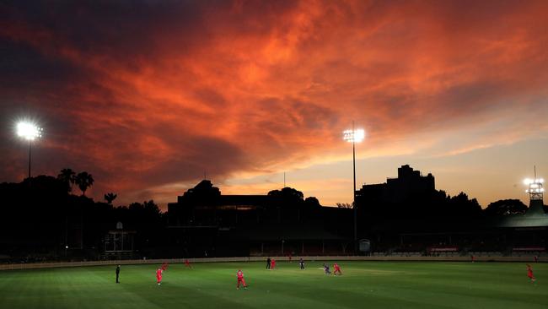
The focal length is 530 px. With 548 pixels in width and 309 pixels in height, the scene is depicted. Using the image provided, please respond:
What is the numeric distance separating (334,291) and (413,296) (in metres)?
5.72

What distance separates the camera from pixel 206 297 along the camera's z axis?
3331cm

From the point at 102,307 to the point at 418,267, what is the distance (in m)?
45.1

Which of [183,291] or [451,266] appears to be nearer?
[183,291]

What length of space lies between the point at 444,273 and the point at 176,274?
2716 centimetres

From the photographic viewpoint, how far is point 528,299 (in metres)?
31.1

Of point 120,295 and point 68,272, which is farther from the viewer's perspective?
point 68,272

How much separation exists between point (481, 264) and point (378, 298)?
1707 inches

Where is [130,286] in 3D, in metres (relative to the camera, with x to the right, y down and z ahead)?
(-11.34, 10.41, 41.56)

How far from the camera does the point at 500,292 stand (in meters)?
34.8

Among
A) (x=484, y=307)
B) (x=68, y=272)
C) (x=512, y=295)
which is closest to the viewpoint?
(x=484, y=307)

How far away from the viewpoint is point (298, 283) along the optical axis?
42.8m

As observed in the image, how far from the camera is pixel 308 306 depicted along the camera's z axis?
1119 inches

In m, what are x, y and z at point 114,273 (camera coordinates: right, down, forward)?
(-17.35, 12.95, 57.22)

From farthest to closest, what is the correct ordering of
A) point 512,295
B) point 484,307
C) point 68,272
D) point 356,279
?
point 68,272 > point 356,279 > point 512,295 > point 484,307

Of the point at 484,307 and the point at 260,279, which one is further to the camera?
the point at 260,279

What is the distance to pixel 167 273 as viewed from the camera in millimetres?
55938

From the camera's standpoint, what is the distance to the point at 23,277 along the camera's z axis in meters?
53.8

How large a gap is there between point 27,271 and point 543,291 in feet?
189

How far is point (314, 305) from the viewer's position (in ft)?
95.4

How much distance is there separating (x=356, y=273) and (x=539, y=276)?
16.6 meters

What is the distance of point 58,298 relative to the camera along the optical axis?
110ft

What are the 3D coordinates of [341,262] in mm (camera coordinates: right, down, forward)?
(9850, 15922, 77438)
